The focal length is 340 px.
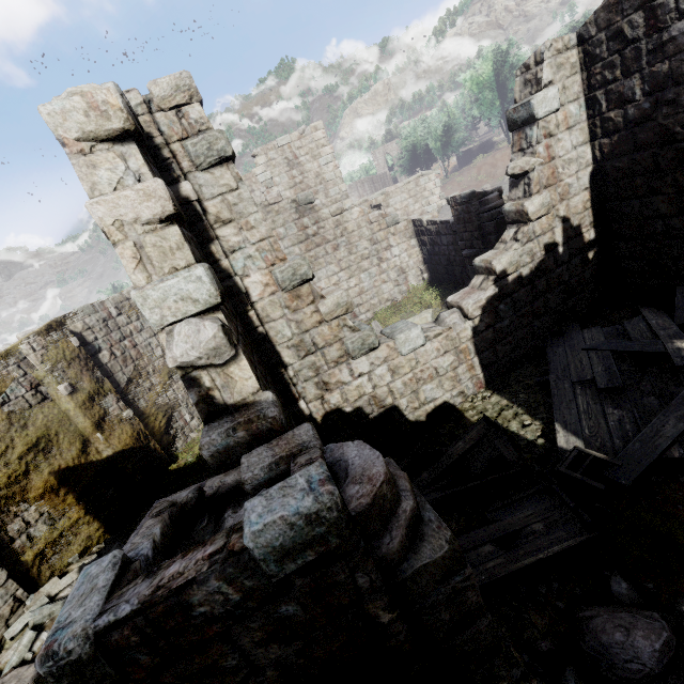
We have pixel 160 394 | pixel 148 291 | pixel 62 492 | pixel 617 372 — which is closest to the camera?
pixel 148 291

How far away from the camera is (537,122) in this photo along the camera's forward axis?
24.1 feet

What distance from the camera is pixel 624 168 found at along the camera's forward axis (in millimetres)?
7469

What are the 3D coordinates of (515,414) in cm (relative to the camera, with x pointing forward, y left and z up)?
(730, -371, -154)

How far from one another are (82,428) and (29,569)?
3590 millimetres

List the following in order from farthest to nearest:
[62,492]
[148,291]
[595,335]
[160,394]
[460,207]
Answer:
[160,394]
[460,207]
[62,492]
[595,335]
[148,291]

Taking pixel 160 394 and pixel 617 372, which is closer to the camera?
pixel 617 372

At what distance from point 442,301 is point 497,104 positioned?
47.7 m

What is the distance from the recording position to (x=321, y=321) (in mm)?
6883

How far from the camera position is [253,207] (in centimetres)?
610

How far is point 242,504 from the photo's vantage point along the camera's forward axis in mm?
2395

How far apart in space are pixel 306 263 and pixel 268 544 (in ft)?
18.1

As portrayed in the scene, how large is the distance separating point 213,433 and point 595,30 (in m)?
10.1

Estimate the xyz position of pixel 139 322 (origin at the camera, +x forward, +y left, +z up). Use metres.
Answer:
(13.40, 7.93, 0.77)

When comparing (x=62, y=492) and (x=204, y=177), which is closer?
(x=204, y=177)

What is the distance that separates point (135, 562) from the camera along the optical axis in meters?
1.82

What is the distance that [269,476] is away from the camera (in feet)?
8.21

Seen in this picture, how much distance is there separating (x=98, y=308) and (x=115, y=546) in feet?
25.2

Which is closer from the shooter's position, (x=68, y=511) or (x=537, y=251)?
(x=537, y=251)

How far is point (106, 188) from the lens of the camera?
3.52m

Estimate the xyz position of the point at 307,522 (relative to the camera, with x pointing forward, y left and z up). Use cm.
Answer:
(157, 16, -83)

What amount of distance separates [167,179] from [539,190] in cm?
761

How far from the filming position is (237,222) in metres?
6.08
